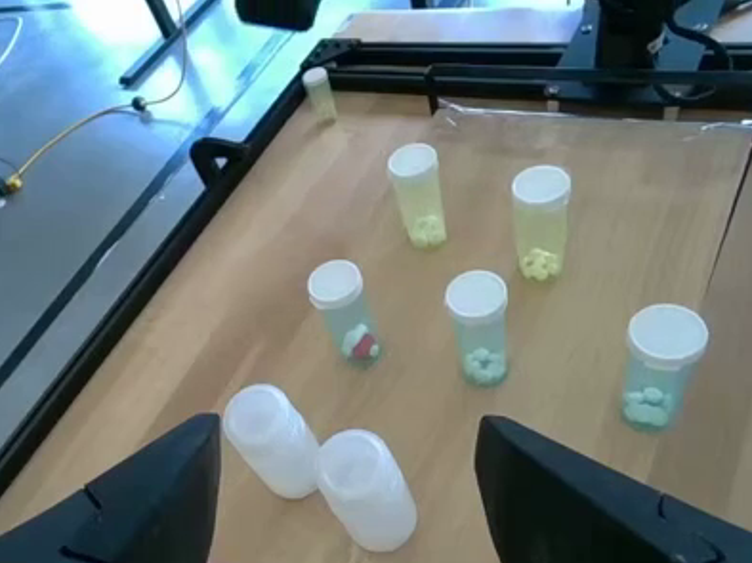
In this photo, which edge of the white bottle at (268, 432) faces toward the white cap at (670, 336): left or right?
Answer: right
If the white bottle at (268, 432) tows the white cap at (670, 336) behind it, which way is the pair heading in the image, right or left?
Answer: left
Rejecting the object shown lower in the frame, which of the white cap at (670, 336) or the white bottle at (268, 432) would be chosen?
Answer: the white cap
